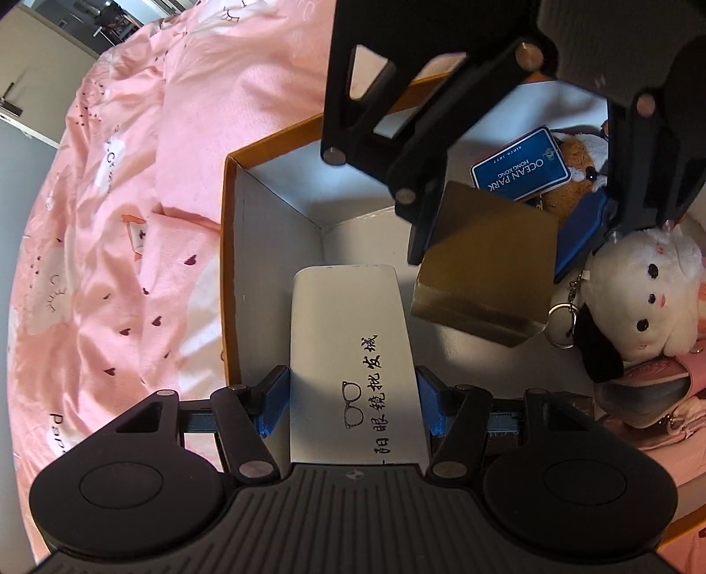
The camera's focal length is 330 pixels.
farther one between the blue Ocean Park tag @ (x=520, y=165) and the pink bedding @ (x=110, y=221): The pink bedding
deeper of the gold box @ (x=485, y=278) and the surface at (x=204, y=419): The gold box @ (x=485, y=278)
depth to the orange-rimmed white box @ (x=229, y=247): 5.9 in
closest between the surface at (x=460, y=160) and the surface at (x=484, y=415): The surface at (x=484, y=415)
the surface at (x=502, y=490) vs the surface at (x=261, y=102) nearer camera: The surface at (x=502, y=490)
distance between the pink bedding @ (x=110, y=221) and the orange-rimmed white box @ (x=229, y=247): 15.5 in
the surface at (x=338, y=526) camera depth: 1.7 in
